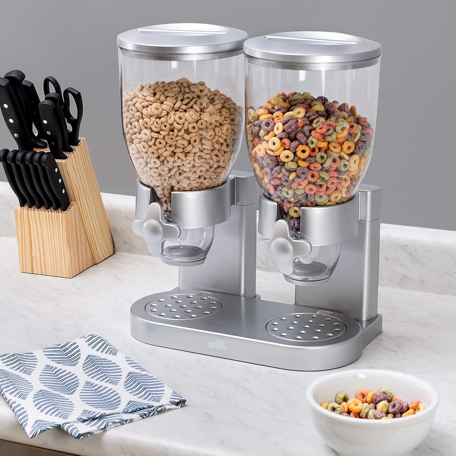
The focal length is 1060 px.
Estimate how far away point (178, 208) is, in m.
1.231
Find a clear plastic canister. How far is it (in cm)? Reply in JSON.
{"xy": [311, 121], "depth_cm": 114.1}
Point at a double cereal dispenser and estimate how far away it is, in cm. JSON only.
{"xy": [224, 201], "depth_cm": 126.9}
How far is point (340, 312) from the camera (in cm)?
132.0
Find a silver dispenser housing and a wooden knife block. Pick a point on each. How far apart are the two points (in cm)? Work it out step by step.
Silver dispenser housing: at (232, 282), depth ≈ 136.3 cm
Wooden knife block: at (68, 226), depth ≈ 148.9 cm
Gap in the image plane ≈ 24.1 cm
Depth gap = 148.9 - 136.3 = 12.6 cm
Straight-line distance = sqrt(gap in the image plane^2 + depth gap^2) = sqrt(24.1^2 + 12.6^2) = 27.2 cm
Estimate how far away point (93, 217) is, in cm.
154.8
